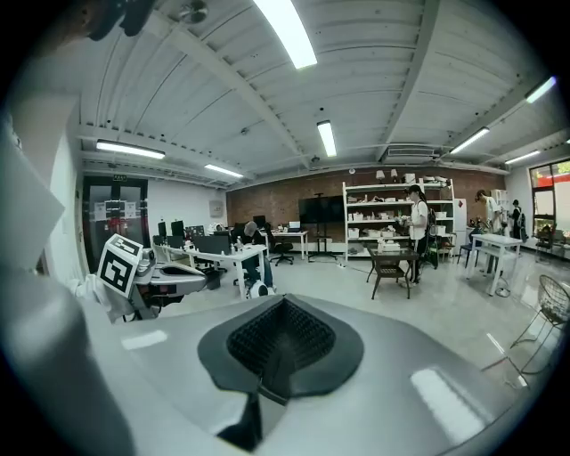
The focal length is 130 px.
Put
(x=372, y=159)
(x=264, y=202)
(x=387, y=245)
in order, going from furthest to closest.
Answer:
(x=264, y=202)
(x=372, y=159)
(x=387, y=245)

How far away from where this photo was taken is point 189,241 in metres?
2.118

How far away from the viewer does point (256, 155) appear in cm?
320.5

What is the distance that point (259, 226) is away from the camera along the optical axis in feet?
14.648

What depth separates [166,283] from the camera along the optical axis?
7.00 inches

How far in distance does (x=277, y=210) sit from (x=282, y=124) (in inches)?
110.25

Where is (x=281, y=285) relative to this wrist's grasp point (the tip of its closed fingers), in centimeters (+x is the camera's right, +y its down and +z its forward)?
(-4.6, 95.4, 222.5)

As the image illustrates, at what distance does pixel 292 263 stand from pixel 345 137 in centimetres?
323.0

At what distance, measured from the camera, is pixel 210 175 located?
12.256ft

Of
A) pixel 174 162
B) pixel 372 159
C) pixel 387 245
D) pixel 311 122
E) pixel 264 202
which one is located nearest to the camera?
pixel 387 245

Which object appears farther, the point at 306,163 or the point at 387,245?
the point at 306,163

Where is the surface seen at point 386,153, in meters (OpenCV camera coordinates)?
(2.551, -1.928, 2.643)

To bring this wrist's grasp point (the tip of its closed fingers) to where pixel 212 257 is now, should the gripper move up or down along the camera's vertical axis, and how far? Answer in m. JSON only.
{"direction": "down", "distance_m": 0.328}

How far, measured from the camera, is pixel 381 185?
107.54 inches

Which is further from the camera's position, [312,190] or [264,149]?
[312,190]

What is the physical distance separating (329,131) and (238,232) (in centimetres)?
223.6

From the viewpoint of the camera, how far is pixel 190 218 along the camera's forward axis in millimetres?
4120

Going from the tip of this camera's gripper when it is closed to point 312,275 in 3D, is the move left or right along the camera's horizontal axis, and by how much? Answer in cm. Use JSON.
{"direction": "right", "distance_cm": 56.6}

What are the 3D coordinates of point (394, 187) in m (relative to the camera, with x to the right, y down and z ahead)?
(2.751, -1.073, 2.754)

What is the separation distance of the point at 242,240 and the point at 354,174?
3533mm

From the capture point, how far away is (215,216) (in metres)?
5.108

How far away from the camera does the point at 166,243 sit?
2.473 m

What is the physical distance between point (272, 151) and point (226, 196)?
126.95 inches

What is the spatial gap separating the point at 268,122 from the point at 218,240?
189.7cm

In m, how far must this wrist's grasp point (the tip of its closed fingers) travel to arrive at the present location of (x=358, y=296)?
2.167

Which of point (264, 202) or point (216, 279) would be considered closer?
point (216, 279)

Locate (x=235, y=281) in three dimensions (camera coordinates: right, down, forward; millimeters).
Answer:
(-941, 992, 2391)
